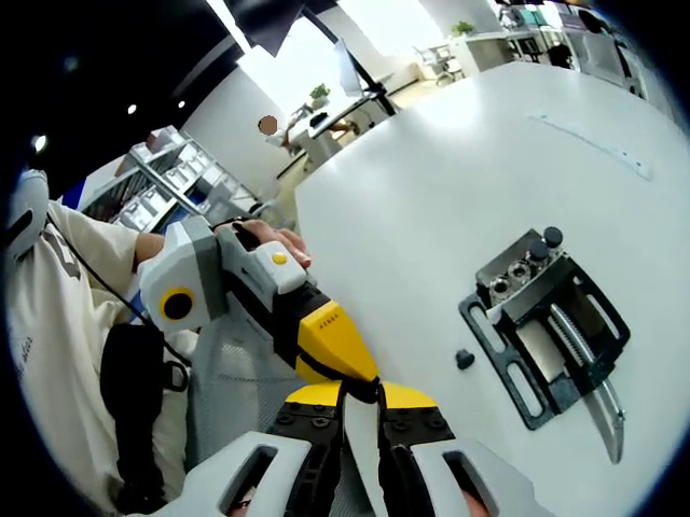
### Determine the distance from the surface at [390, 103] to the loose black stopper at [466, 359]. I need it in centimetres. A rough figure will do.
100

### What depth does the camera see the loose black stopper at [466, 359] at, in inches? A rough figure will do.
7

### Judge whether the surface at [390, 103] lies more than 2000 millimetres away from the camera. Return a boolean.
False

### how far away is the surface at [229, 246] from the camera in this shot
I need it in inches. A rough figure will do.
5

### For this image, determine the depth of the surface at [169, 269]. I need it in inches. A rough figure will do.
4

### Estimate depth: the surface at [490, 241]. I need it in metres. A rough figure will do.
0.24

